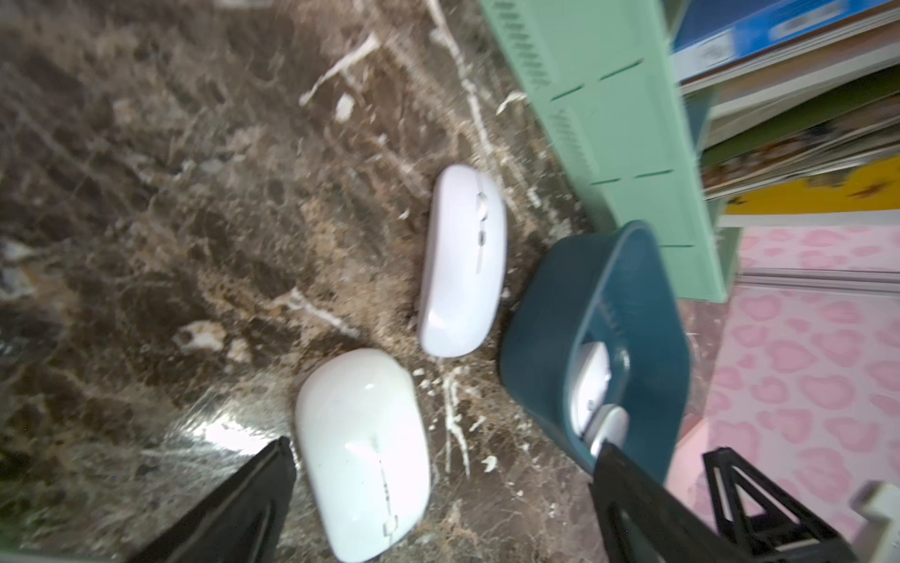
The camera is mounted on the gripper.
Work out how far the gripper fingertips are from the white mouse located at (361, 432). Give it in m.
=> Approx. 0.063 m
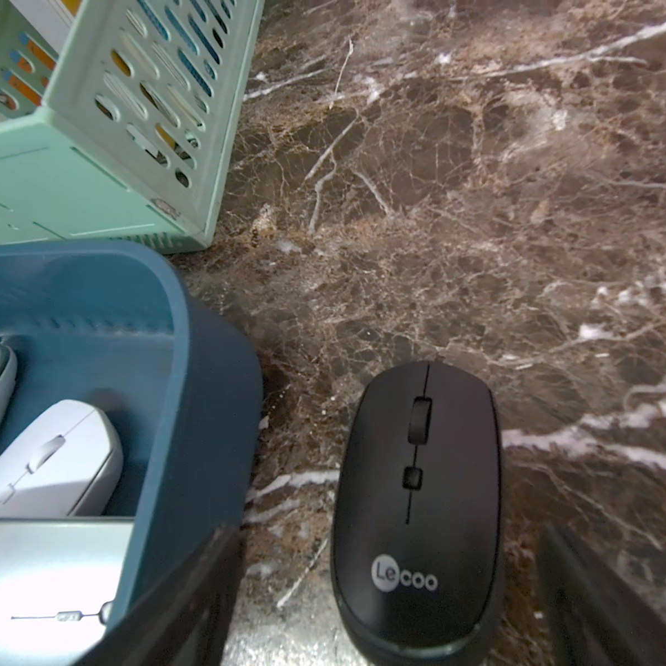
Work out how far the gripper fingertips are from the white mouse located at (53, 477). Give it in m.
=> Approx. 0.165 m
